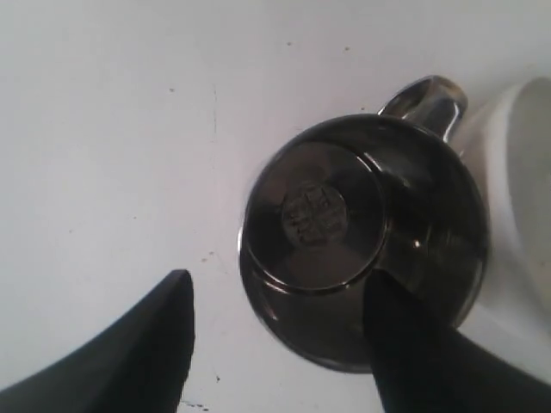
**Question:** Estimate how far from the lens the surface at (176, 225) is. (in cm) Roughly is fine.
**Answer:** I'd say 20 cm.

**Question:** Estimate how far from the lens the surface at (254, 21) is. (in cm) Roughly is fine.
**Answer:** I'd say 21 cm.

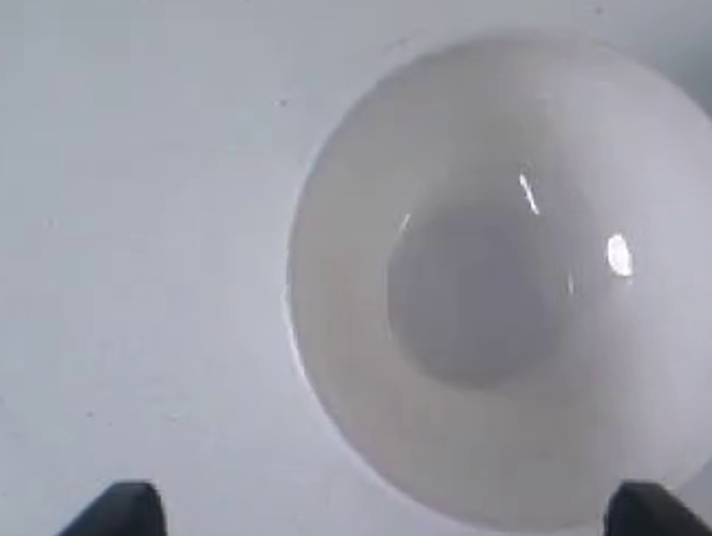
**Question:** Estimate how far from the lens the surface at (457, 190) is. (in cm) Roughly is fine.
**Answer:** I'd say 29 cm.

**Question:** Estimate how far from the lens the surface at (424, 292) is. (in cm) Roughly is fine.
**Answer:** I'd say 29 cm.

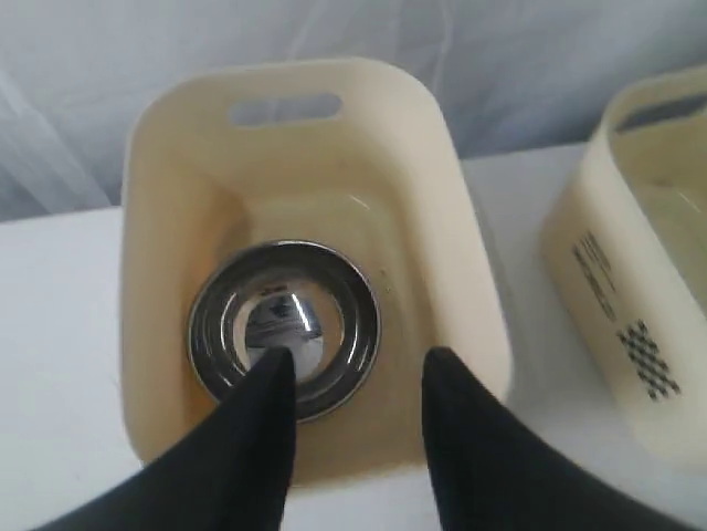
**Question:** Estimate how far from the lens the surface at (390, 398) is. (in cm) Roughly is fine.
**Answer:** I'd say 38 cm.

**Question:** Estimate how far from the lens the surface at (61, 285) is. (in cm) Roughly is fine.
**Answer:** I'd say 42 cm.

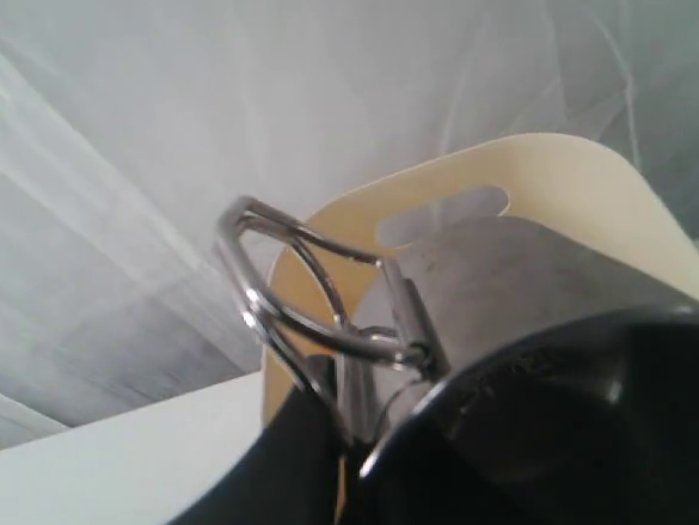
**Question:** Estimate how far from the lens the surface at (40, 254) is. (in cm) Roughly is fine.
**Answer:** I'd say 43 cm.

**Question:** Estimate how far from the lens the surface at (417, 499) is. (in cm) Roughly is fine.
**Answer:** I'd say 7 cm.

